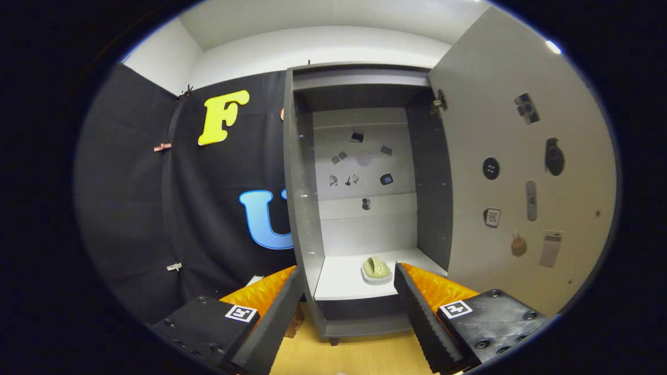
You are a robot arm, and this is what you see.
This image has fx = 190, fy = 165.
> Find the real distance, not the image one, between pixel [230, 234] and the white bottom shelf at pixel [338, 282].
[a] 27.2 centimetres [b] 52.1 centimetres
b
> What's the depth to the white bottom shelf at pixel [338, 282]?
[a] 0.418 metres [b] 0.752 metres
a
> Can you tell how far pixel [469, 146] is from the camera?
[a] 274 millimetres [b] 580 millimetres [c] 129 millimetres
a
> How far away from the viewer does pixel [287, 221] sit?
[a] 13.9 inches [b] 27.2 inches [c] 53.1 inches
b
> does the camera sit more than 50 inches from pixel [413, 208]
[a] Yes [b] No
b
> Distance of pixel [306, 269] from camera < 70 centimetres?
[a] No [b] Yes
b
